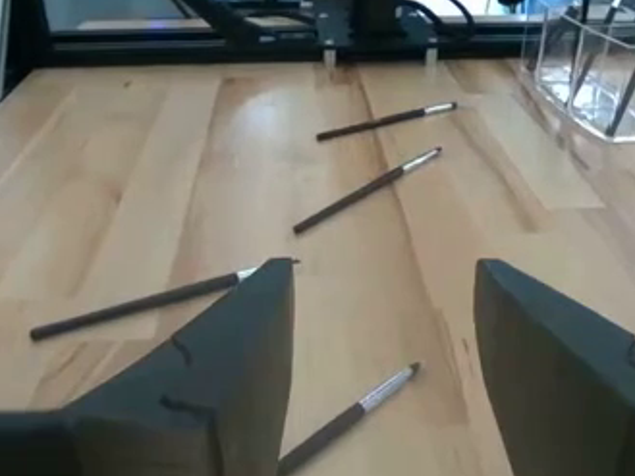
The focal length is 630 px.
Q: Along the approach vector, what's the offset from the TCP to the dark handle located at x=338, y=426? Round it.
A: Approx. 0.11 meters
